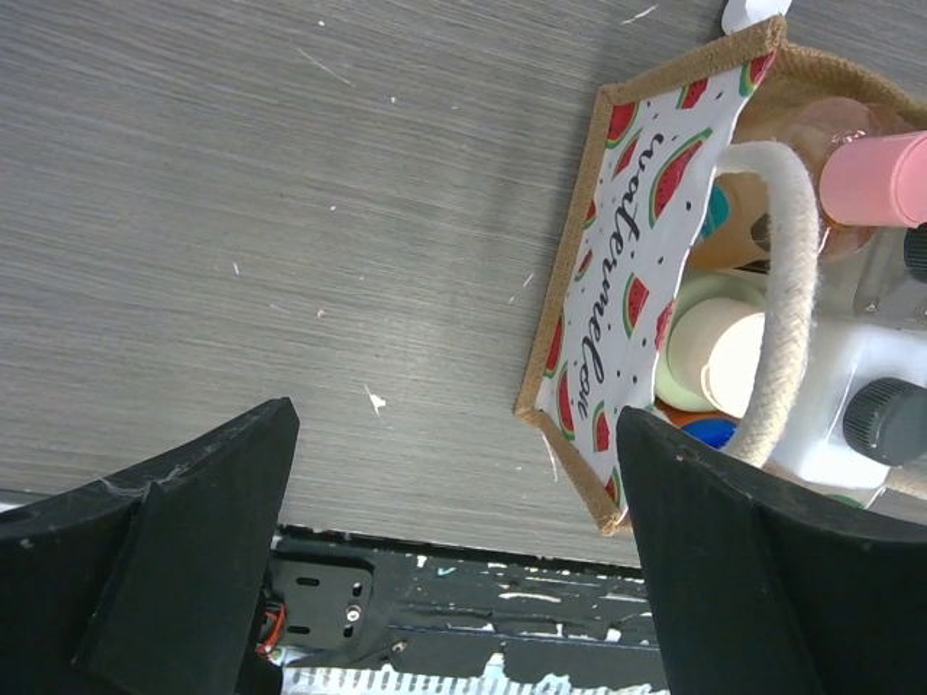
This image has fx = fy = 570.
the dark cap at (887, 416) left or right of hand	right
lateral correction for the canvas bag at (594, 354) (millimetres; count right as positive)	69
the dark cap at (887, 416) offset from the fingertips along pointing direction (millimetres)	42
the canvas bag at (594, 354) along-axis offset from fingertips (millimetres)	102
